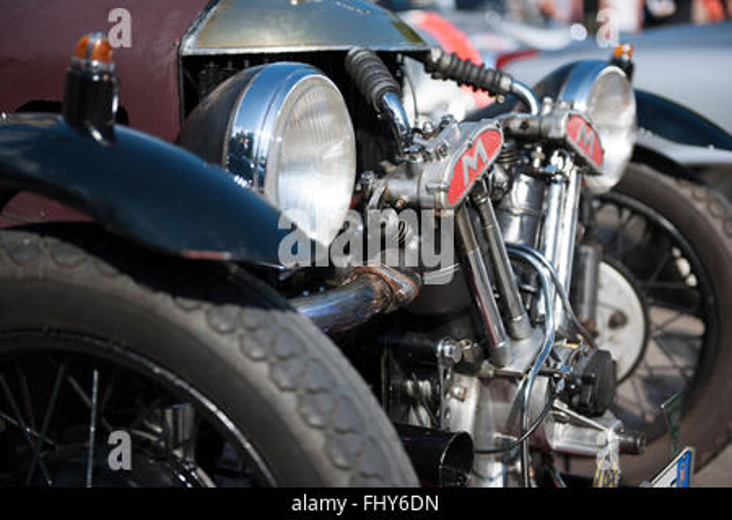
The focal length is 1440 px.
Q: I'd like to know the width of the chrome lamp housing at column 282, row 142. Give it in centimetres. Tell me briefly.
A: Approximately 19 cm.
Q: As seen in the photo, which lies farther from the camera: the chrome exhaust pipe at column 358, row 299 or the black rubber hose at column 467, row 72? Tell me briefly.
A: Looks like the black rubber hose.
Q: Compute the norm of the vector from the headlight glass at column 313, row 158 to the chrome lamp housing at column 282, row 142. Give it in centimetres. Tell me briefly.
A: It comes to 7 cm.
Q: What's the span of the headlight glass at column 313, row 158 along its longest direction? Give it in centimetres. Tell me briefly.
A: About 18 cm, I think.
